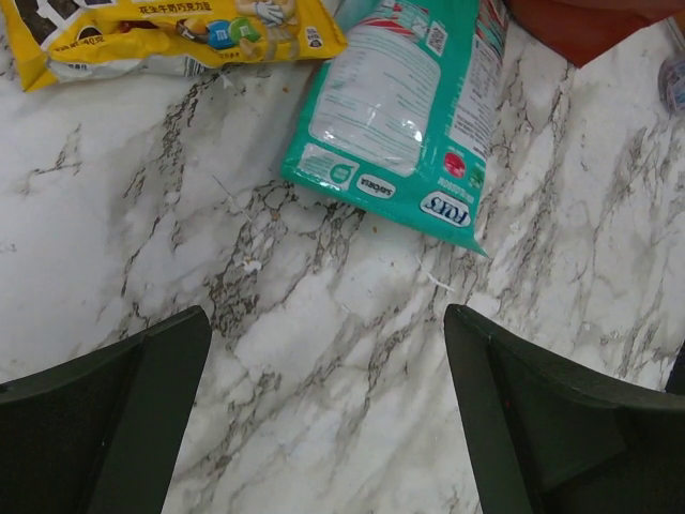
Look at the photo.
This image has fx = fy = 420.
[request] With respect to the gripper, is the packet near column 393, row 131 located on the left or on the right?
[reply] Confirmed: right.
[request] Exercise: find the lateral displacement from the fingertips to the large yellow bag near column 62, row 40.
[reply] Close to 8.8 cm left.
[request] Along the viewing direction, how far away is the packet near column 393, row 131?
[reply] Roughly 20.2 cm.
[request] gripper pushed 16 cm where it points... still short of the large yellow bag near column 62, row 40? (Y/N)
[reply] N
